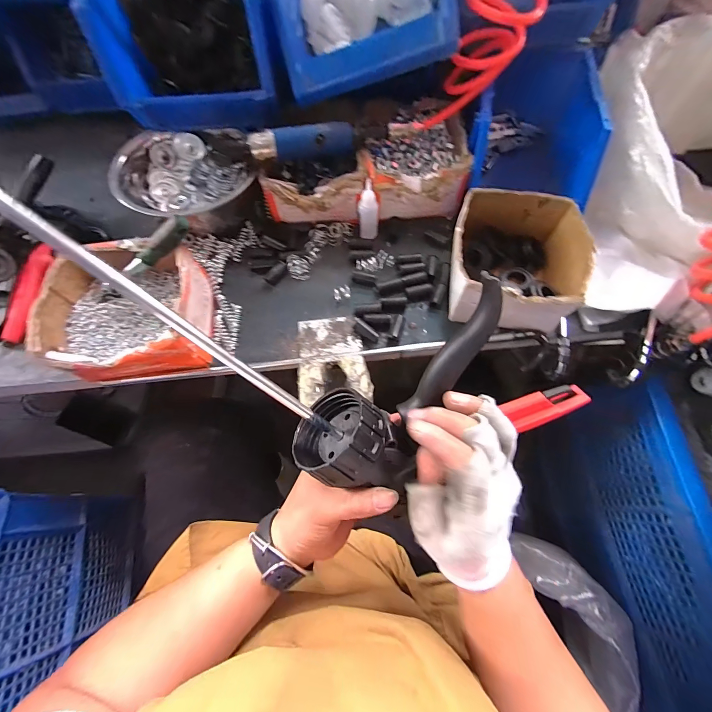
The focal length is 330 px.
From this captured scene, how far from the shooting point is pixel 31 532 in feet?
1.636

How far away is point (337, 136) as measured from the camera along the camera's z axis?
41.1 cm

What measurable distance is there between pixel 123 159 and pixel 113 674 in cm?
54.5

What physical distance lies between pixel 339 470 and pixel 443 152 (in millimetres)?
460

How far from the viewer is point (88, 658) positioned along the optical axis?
269 millimetres

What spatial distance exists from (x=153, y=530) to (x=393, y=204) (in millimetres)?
524

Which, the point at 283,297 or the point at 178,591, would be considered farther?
the point at 283,297

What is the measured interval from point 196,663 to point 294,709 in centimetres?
9.3

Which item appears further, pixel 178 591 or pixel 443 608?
pixel 443 608

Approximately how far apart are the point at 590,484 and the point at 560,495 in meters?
0.090

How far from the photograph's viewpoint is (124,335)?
1.277ft

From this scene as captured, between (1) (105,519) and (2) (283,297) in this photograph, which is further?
(1) (105,519)

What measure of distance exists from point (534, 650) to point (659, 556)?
1.182 ft

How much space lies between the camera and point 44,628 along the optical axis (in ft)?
1.620

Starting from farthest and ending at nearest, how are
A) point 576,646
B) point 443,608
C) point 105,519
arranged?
point 105,519 → point 576,646 → point 443,608

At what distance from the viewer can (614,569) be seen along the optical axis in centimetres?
54.2

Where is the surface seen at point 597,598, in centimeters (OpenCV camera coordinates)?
(37.7, 37.9, 51.6)

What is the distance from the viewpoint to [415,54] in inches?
14.63

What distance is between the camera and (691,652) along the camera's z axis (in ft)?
1.396

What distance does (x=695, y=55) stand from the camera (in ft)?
1.364

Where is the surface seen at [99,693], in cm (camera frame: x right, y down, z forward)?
(-19.3, 25.4, 24.9)

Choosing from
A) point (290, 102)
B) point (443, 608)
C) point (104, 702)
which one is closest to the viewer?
point (104, 702)

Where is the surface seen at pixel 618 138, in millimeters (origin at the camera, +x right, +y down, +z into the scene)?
(332, -276, 418)
